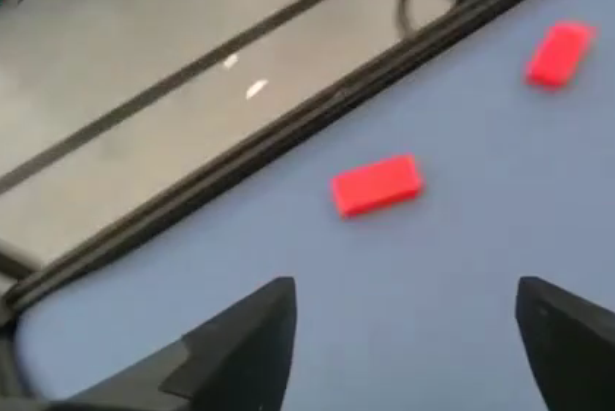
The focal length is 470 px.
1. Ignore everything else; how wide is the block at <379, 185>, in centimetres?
Approx. 3 cm
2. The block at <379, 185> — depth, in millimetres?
Approx. 357 mm
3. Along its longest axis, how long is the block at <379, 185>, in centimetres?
Approx. 7 cm
